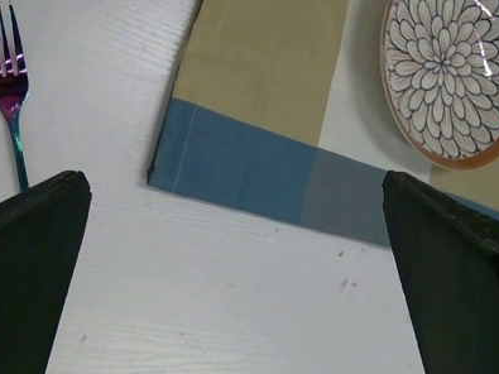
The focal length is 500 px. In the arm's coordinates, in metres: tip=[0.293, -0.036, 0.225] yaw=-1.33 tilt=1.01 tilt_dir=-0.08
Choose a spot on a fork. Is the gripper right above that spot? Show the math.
Fork: at (4, 80)
Going straight down, the gripper lands at: (105, 164)
Error right in the image ≈ -0.064 m
Error up in the image ≈ 0.054 m
Image right, in the arm's axes = (cos(yaw), sin(yaw)) = (cos(-1.33), sin(-1.33)) = (0.238, -0.971)
Image up, in the arm's axes = (-sin(yaw), cos(yaw)) = (0.971, 0.238)
Move = error right × image right + error up × image up = -0.064 × (0.238, -0.971) + 0.054 × (0.971, 0.238) = (0.037, 0.075) m
Target = tip + move = (0.293, -0.036) + (0.037, 0.075) = (0.330, 0.039) m
Distance to move = √(0.037² + 0.075²) = 0.084 m
Lined up (within 0.02 m)? 0.084 ≥ 0.02, so no
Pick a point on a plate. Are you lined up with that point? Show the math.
Plate: at (456, 44)
Going straight down, the gripper lands at: (105, 164)
Error right in the image ≈ 0.334 m
Error up in the image ≈ 0.112 m
Image right, in the arm's axes = (cos(yaw), sin(yaw)) = (cos(-1.33), sin(-1.33)) = (0.238, -0.971)
Image up, in the arm's axes = (-sin(yaw), cos(yaw)) = (0.971, 0.238)
Move = error right × image right + error up × image up = 0.334 × (0.238, -0.971) + 0.112 × (0.971, 0.238) = (0.188, -0.298) m
Target = tip + move = (0.293, -0.036) + (0.188, -0.298) = (0.481, -0.334) m
Distance to move = √(0.188² + (-0.298)²) = 0.352 m
Lined up (within 0.02 m)? 0.352 ≥ 0.02, so no
